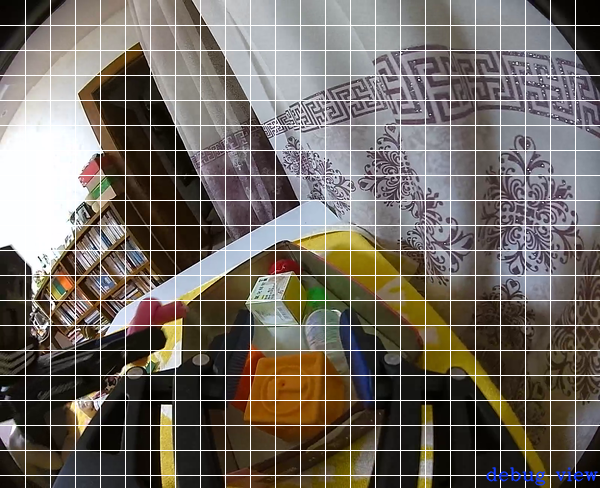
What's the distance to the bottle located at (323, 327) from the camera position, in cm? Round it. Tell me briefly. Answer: The camera is 20 cm from the bottle located at (323, 327).
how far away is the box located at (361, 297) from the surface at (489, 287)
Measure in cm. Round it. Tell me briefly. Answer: It comes to 17 cm.
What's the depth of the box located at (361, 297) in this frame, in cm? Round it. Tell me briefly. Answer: About 19 cm.
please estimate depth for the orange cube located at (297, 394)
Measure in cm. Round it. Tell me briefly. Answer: Approximately 13 cm.
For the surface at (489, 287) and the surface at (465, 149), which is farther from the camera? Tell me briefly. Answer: The farther one is the surface at (489, 287).
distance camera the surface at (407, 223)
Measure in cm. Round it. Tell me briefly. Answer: 33 cm or so.
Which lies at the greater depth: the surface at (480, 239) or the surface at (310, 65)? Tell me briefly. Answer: The surface at (310, 65), by depth.
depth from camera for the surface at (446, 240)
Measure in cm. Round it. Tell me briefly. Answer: 15 cm from the camera.
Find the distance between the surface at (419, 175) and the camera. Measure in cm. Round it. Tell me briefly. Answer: It's 14 cm away.
